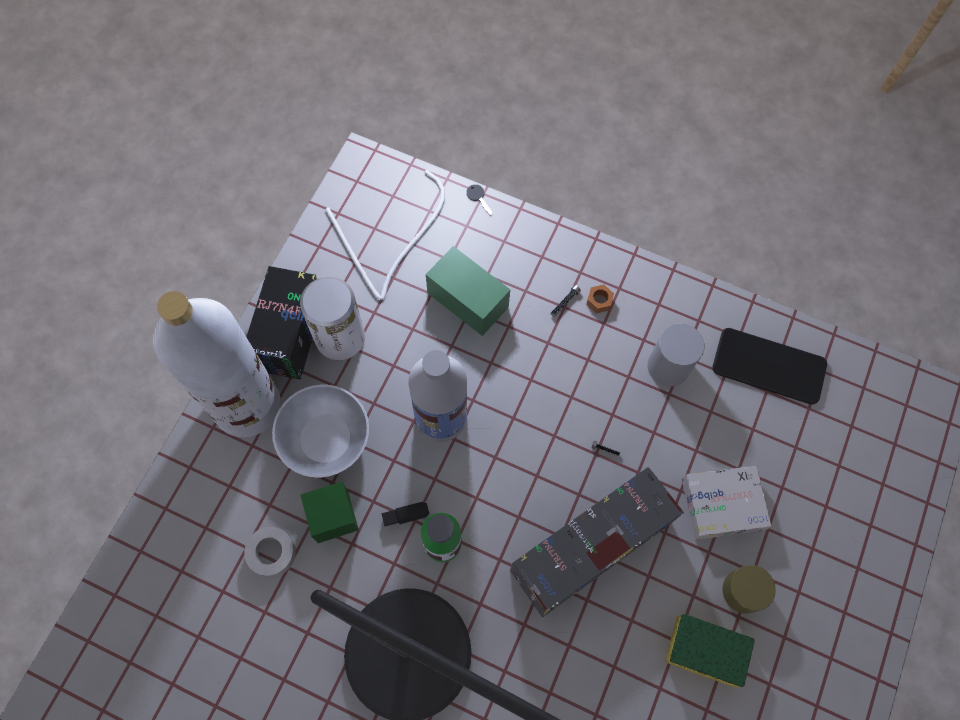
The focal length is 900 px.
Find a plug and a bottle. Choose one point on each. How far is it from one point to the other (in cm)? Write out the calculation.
Plug: at (406, 514), depth: about 109.4 cm
Bottle: at (439, 396), depth: about 100.5 cm
Gap in the image plane: about 15.4 cm
Depth gap = 109.4 - 100.5 = 8.9 cm
Total distance = sqrt(gap in the image plane^2 + depth gap^2) = sqrt(15.4^2 + 8.9^2) = 17.8 cm
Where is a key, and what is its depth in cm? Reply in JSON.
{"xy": [477, 196], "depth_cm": 127.1}
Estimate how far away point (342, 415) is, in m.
1.149
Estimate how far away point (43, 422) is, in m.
2.042
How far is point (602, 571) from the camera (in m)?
1.023
